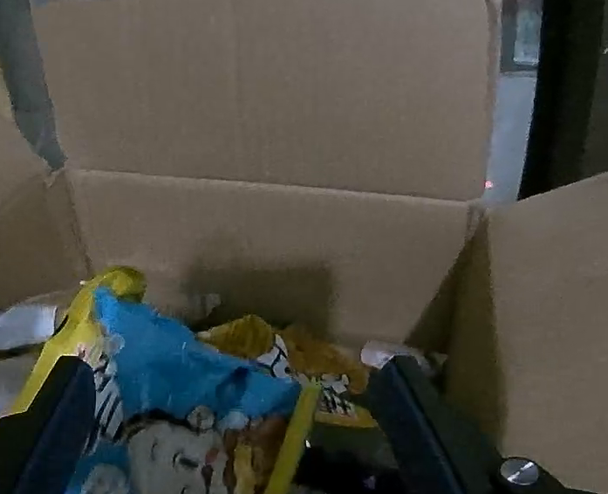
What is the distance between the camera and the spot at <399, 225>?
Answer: It's about 29.7 centimeters away.
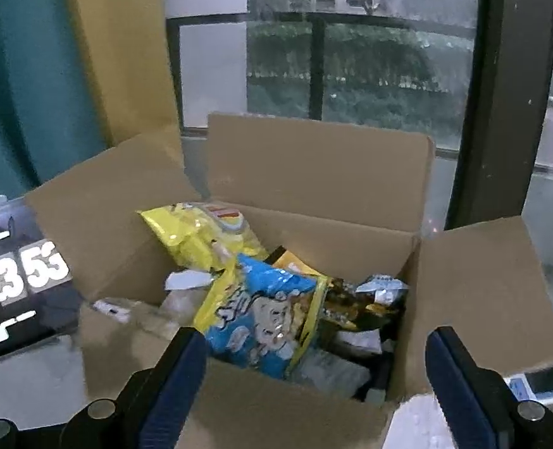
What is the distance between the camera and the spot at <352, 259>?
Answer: It's about 44.8 centimeters away.
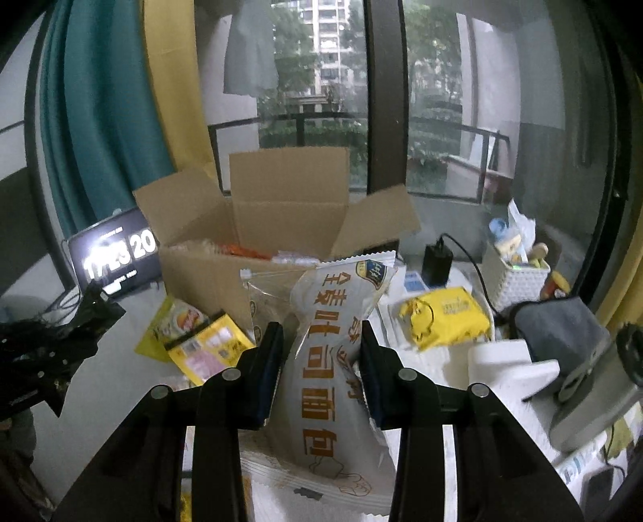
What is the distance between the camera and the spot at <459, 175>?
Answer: It's about 44.0 centimeters away.
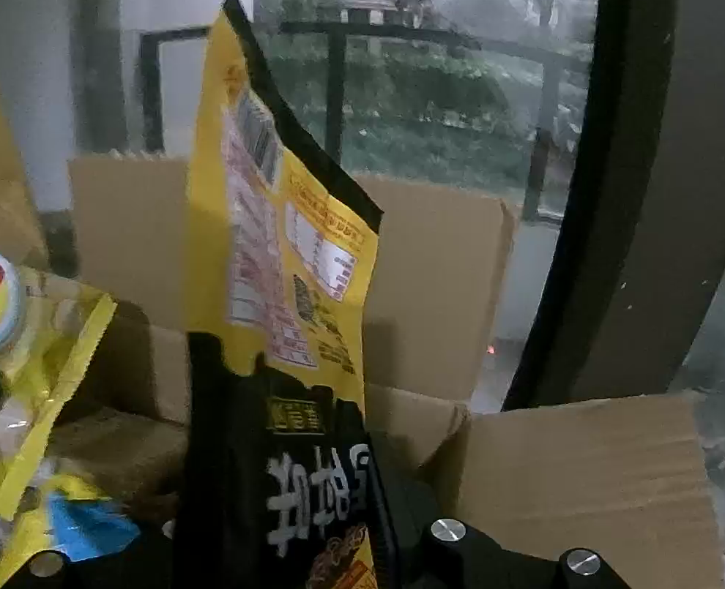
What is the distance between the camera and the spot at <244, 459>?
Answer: It's about 6.7 centimeters away.
